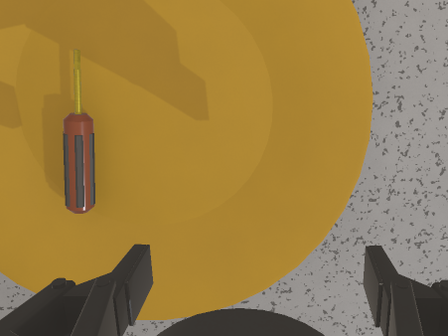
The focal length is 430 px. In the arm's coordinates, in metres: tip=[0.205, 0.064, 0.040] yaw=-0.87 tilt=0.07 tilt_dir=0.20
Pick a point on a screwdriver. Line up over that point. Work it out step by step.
Screwdriver: at (78, 151)
Spot straight below the gripper: (260, 204)
Offset right in the image: about -0.094 m
Offset up in the image: about 0.034 m
Image right, in the arm's axes = (cos(yaw), sin(yaw)) = (cos(-0.87), sin(-0.87)) = (0.645, -0.764)
Image up, in the arm's axes = (-sin(yaw), cos(yaw)) = (0.764, 0.645)
Move = offset right * image right + offset up * image up = -0.094 * (0.645, -0.764) + 0.034 * (0.764, 0.645) = (-0.035, 0.094) m
New position = tip + move = (0.205, 0.064) + (-0.035, 0.094) = (0.170, 0.158) m
Distance to move = sqrt((-0.035)^2 + 0.094^2) = 0.100 m
Lined up before moving (within 0.02 m)? 0.100 >= 0.02, so no
